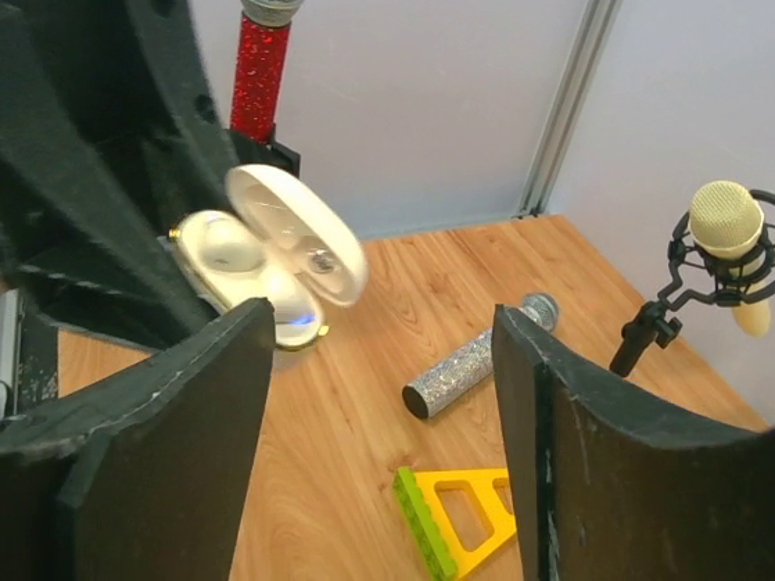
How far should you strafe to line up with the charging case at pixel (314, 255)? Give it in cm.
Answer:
2.0 to the left
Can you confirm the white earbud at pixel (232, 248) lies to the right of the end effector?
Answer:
no
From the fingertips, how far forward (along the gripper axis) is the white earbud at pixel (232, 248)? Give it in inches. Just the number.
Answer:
0.9
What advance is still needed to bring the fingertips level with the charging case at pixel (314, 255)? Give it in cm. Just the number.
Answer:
2.5
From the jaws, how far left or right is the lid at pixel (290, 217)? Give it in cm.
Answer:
2.7 to the left
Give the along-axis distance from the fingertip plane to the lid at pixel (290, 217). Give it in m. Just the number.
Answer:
0.034
